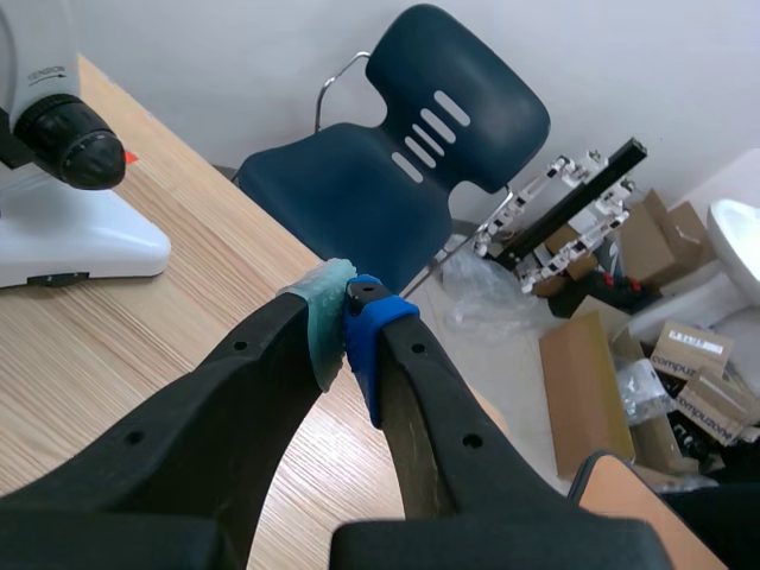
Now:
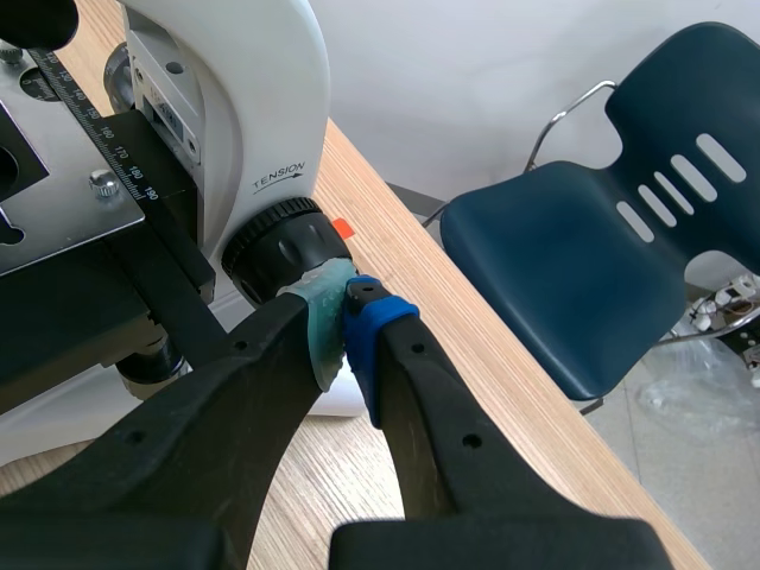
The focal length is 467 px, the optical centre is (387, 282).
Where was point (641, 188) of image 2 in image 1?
[407, 139]
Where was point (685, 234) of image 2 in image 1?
[443, 172]
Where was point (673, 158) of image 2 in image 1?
[422, 111]
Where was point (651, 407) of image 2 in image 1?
[455, 324]
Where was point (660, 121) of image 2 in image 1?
[407, 82]
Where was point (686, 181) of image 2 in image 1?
[434, 128]
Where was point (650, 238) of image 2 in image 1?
[420, 179]
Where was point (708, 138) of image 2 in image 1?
[441, 93]
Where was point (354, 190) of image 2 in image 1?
[136, 129]
